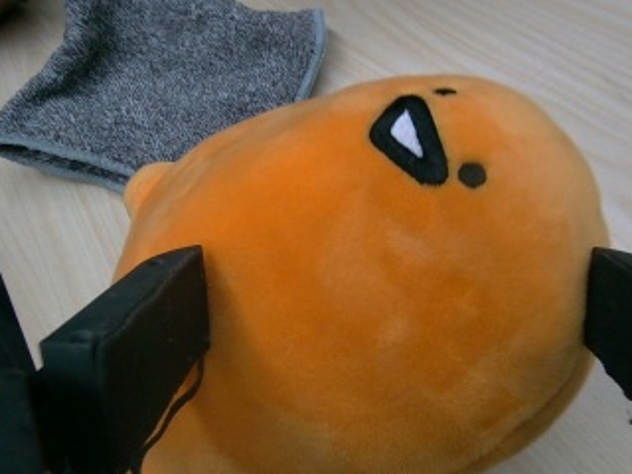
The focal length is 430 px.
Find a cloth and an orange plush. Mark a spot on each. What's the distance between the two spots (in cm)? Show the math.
Cloth: at (164, 70), depth ≈ 24.6 cm
Orange plush: at (388, 212), depth ≈ 8.6 cm
Offset across the image ≈ 14.9 cm
Depth offset = 24.6 - 8.6 = 16.0 cm
Total distance = √(offset across the image² + depth offset²) = √(14.9² + 16.0²) = 21.9 cm
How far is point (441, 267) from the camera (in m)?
0.085
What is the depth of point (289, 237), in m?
0.086
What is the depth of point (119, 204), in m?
0.225
